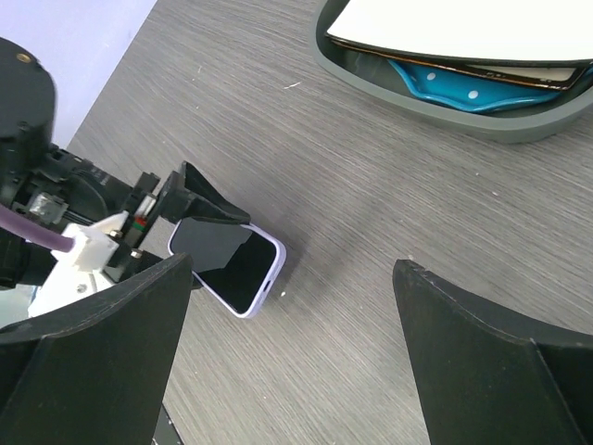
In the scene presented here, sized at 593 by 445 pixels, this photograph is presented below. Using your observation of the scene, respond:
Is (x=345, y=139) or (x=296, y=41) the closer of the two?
(x=345, y=139)

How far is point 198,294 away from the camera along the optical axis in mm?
414

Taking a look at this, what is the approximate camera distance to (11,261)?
47.8 centimetres

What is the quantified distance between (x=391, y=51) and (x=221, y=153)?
244 millimetres

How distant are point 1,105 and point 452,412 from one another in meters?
0.222

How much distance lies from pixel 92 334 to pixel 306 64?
0.404 metres

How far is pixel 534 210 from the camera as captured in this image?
262mm

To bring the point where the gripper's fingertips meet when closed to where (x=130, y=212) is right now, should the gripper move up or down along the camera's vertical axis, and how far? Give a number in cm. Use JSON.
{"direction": "up", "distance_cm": 2.4}

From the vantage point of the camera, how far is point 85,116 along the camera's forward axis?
2.473ft

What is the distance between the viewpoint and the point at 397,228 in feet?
1.025

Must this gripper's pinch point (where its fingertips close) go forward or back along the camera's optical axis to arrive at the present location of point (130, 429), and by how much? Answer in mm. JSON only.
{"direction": "back", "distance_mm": 53}

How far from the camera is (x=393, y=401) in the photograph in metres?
0.278

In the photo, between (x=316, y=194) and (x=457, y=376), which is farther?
(x=316, y=194)

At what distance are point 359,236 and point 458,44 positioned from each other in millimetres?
169

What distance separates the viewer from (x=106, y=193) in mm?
245

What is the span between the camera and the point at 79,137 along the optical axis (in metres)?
0.681

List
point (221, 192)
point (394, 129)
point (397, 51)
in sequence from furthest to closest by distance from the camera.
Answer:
1. point (221, 192)
2. point (394, 129)
3. point (397, 51)

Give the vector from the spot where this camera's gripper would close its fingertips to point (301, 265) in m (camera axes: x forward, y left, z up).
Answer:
(0.204, -0.006, -0.024)

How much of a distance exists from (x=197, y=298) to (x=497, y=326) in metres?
0.376

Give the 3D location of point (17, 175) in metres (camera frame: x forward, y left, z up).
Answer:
(0.211, 0.165, 0.027)

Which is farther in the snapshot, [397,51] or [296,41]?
[296,41]

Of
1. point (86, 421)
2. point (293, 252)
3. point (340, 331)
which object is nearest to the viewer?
point (86, 421)

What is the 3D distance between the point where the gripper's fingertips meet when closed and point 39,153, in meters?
0.164

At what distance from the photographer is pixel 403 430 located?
0.269 metres

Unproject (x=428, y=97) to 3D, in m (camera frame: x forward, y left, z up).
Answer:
(0.301, -0.109, 0.103)

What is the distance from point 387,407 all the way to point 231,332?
0.172 metres

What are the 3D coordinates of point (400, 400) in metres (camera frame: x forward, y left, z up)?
(0.276, -0.079, -0.137)
